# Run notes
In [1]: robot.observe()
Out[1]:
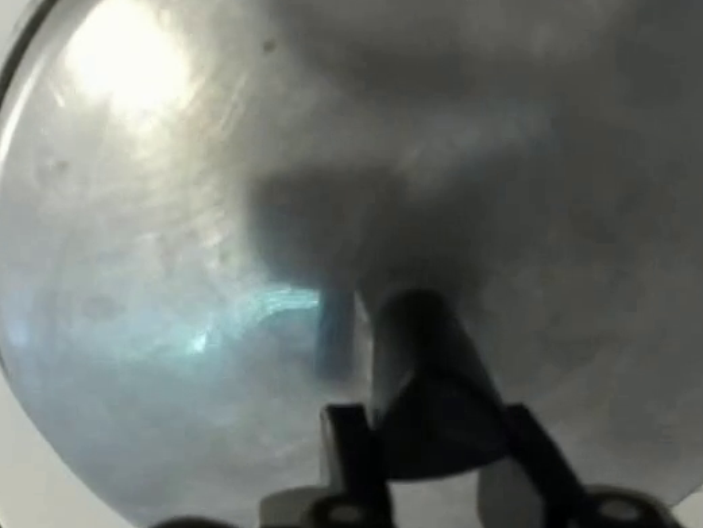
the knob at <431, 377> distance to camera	0.147 m
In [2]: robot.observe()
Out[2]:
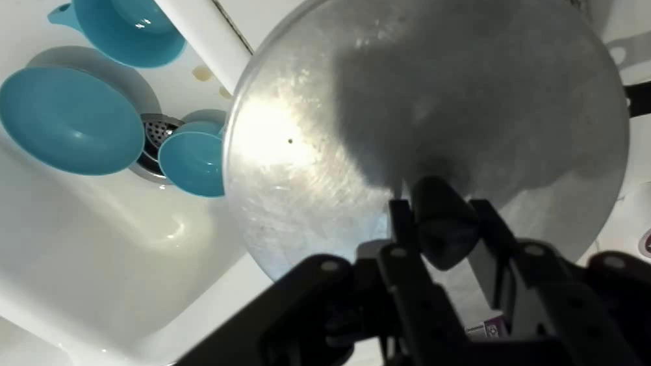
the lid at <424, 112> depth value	0.160 m
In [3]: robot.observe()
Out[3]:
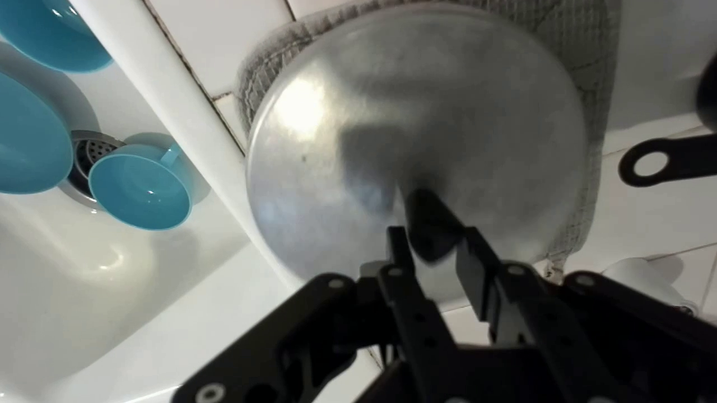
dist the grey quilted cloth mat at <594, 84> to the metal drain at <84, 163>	0.473 m
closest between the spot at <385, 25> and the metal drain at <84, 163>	the spot at <385, 25>
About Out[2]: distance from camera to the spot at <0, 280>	0.521 m
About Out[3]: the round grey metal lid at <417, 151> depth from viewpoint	0.179 m
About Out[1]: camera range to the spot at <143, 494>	0.196 m
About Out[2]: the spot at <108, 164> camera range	0.571 m
